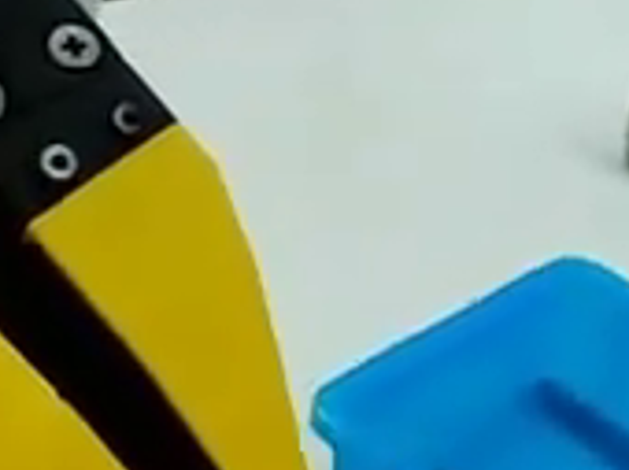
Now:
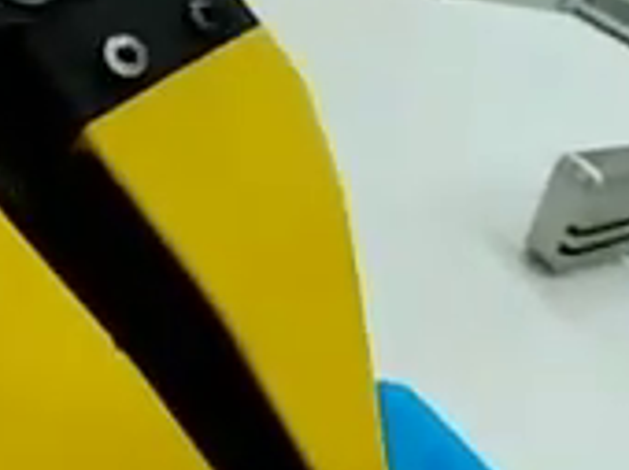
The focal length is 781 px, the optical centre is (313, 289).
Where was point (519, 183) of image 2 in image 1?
[604, 100]
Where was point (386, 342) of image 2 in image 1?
[527, 250]
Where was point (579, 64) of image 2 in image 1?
out of view
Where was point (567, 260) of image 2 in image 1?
out of view
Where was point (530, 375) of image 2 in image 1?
out of view
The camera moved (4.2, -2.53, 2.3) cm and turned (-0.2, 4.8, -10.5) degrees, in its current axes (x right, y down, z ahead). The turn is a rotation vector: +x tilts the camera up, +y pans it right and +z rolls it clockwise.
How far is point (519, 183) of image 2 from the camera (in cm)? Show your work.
In image 1: (604, 100)
Lens distortion: too large to triangulate
Depth by eye ≈ 52.7 cm
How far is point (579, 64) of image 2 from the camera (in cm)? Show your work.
In image 1: out of view, so can't triangulate
Depth by eye ≈ 83.4 cm
